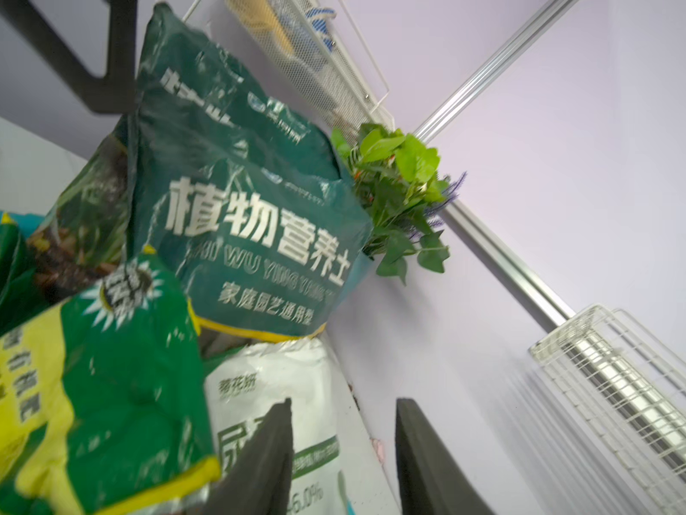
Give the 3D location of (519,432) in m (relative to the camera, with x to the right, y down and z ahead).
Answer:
(0.257, 0.238, 0.426)

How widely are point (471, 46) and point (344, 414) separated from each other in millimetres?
747

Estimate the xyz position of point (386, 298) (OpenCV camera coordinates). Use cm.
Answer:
(9.3, 8.2, 62.4)

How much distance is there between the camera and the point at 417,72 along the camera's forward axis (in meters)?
0.604

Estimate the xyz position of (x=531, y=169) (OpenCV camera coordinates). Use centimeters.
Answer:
(35.9, -15.7, 54.8)

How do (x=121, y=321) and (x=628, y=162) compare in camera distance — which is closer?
(x=121, y=321)

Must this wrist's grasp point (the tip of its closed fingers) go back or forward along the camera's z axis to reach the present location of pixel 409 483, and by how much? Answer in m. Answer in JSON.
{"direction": "back", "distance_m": 0.020}

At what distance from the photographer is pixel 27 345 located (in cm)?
11.1

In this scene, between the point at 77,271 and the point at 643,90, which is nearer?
the point at 77,271

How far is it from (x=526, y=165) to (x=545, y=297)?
0.249 m

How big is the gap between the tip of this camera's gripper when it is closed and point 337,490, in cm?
12.4

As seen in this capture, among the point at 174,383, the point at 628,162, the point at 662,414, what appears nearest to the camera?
the point at 174,383

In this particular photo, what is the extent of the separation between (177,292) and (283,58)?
1.157 feet

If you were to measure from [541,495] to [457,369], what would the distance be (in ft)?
0.567

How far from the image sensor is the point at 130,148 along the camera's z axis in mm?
164

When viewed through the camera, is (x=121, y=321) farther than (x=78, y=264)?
No

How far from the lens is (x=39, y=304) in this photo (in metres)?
0.166

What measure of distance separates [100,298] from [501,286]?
0.541 meters

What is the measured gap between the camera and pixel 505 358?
465 mm

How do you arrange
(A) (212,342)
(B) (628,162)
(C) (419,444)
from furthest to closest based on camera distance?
(B) (628,162) → (A) (212,342) → (C) (419,444)

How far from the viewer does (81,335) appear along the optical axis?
114 mm

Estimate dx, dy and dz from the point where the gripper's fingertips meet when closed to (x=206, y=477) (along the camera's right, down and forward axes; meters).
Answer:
(-0.046, 0.020, 0.002)

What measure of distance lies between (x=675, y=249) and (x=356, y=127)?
48.0 cm

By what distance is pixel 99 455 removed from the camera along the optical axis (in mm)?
94

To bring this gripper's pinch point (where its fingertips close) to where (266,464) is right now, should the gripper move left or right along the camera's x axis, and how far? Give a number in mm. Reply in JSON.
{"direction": "left", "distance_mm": 18}

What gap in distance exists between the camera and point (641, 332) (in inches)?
15.46

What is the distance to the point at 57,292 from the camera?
0.191 metres
